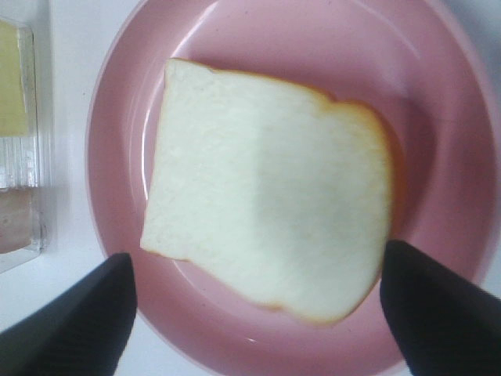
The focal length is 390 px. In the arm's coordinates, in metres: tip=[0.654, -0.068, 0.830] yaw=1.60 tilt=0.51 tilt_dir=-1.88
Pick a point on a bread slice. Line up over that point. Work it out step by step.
Bread slice: at (272, 189)
Where the gripper would land: (312, 220)
Offset right in the image ≈ -0.020 m
Offset up in the image ≈ 0.012 m
Image right, in the arm's axes = (cos(yaw), sin(yaw)) = (cos(1.60), sin(1.60)) = (-0.029, 1.000)
Image up, in the arm's axes = (-sin(yaw), cos(yaw)) = (-1.000, -0.029)
Move = offset right · image right + offset up · image up = -0.020 · (-0.029, 1.000) + 0.012 · (-1.000, -0.029) = (-0.011, -0.020) m
Target = tip + move = (0.654, -0.068) + (-0.011, -0.020) = (0.643, -0.088) m
Length of the move = √((-0.011)² + (-0.020)²) = 0.023 m
Lined up to begin with (within 0.02 m)? 0.023 ≥ 0.02, so no
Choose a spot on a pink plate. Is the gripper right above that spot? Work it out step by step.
Pink plate: at (401, 56)
Where the gripper would land: (312, 220)
Offset right in the image ≈ 0.029 m
Offset up in the image ≈ 0.070 m
Image right, in the arm's axes = (cos(yaw), sin(yaw)) = (cos(1.60), sin(1.60)) = (-0.029, 1.000)
Image up, in the arm's axes = (-sin(yaw), cos(yaw)) = (-1.000, -0.029)
Move = offset right · image right + offset up · image up = 0.029 · (-0.029, 1.000) + 0.070 · (-1.000, -0.029) = (-0.071, 0.027) m
Target = tip + move = (0.654, -0.068) + (-0.071, 0.027) = (0.583, -0.041) m
Length of the move = √((-0.071)² + 0.027²) = 0.076 m
Lined up (within 0.02 m)? 0.076 ≥ 0.02, so no
